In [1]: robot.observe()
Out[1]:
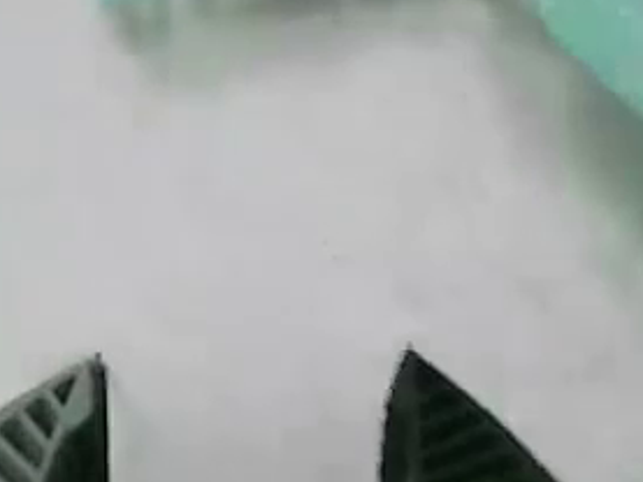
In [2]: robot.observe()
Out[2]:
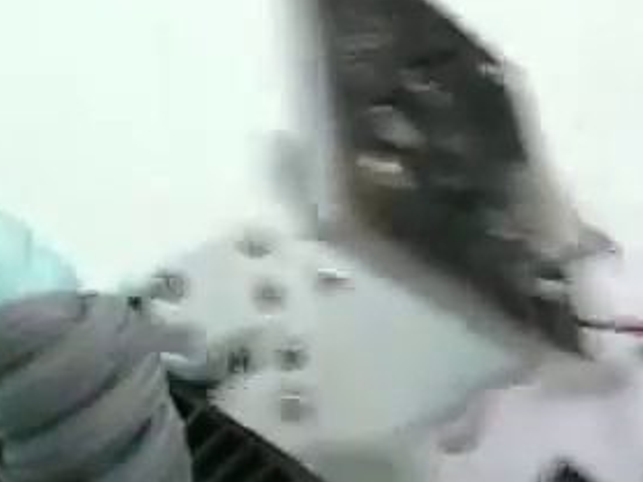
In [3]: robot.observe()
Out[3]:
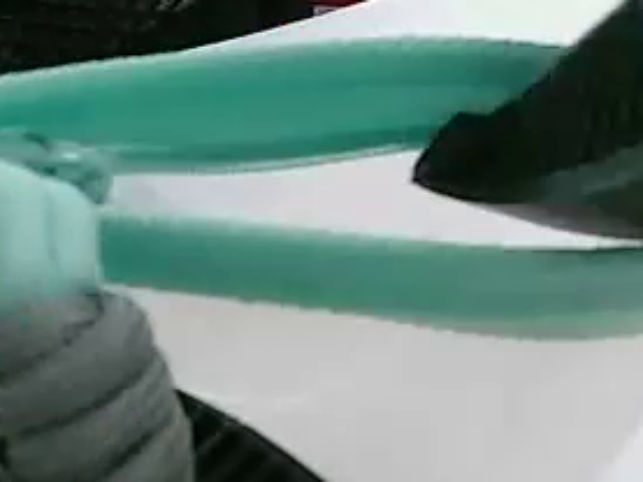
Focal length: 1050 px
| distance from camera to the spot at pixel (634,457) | 32.5 centimeters |
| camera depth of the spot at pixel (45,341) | 10.0 centimeters |
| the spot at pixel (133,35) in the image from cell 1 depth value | 21.2 centimeters |
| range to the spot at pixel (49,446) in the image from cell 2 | 9.9 centimeters |
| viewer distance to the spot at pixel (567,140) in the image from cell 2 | 47.8 centimeters |
